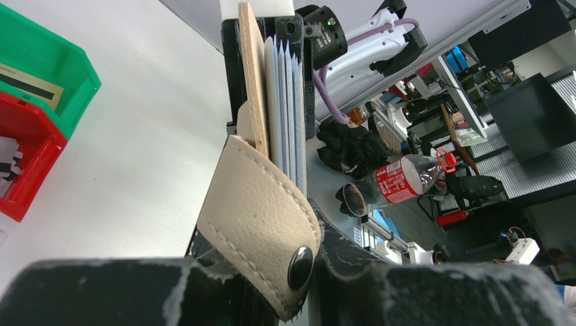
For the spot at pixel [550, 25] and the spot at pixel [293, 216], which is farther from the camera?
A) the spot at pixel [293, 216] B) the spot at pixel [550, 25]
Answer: B) the spot at pixel [550, 25]
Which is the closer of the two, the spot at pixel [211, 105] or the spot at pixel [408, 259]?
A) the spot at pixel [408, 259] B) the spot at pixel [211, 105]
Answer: B) the spot at pixel [211, 105]
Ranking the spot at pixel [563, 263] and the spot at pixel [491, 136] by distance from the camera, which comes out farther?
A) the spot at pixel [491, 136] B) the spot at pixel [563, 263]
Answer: A) the spot at pixel [491, 136]
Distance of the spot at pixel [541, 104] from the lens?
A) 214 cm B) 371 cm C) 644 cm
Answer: B) 371 cm
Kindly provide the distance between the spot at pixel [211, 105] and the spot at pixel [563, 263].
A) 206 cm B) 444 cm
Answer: B) 444 cm
